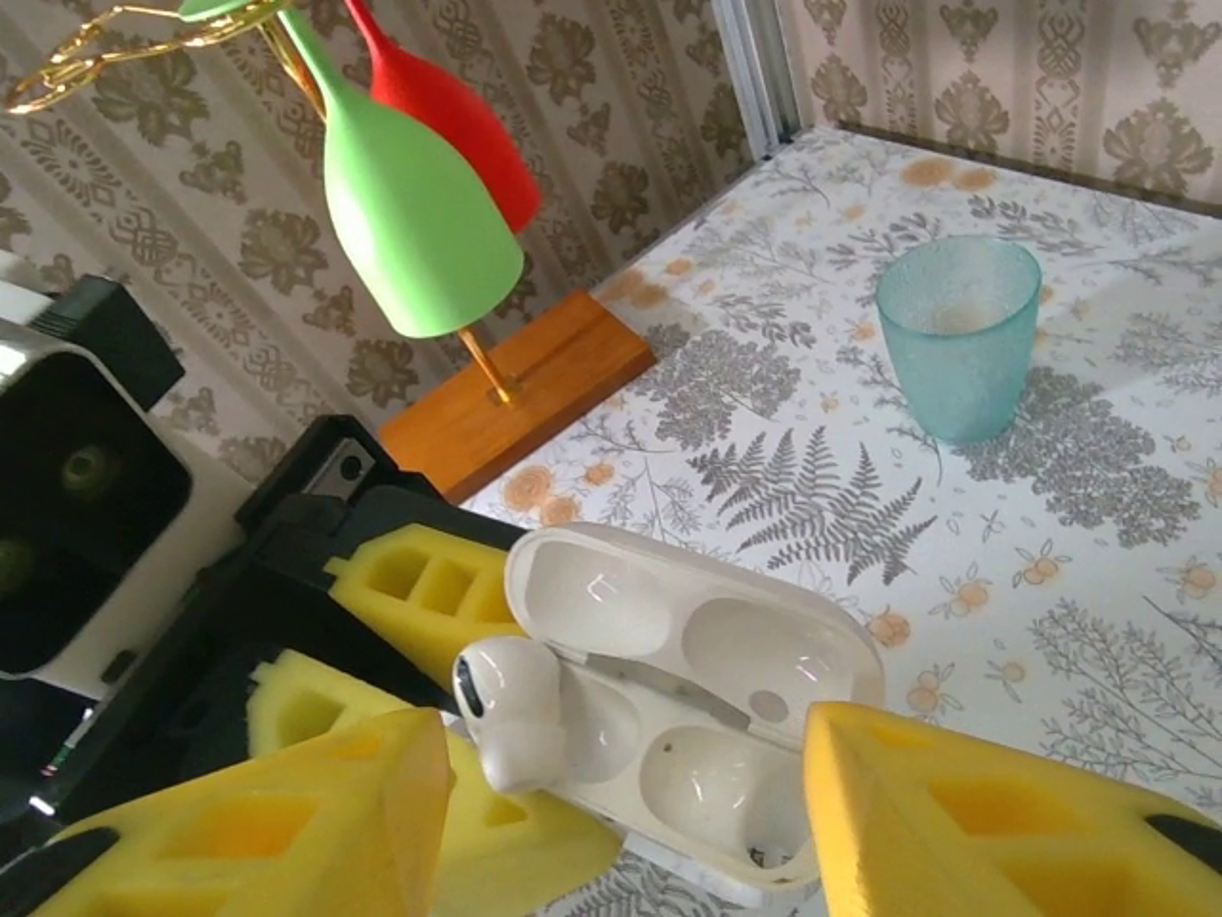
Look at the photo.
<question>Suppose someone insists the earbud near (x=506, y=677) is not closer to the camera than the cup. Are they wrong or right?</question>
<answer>wrong</answer>
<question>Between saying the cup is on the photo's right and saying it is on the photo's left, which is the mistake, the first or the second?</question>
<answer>the second</answer>
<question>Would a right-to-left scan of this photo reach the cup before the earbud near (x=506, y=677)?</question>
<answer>yes</answer>
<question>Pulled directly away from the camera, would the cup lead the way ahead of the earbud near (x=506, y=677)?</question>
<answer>yes</answer>
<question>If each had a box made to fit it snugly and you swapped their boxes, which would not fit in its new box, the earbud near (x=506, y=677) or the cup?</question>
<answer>the cup</answer>
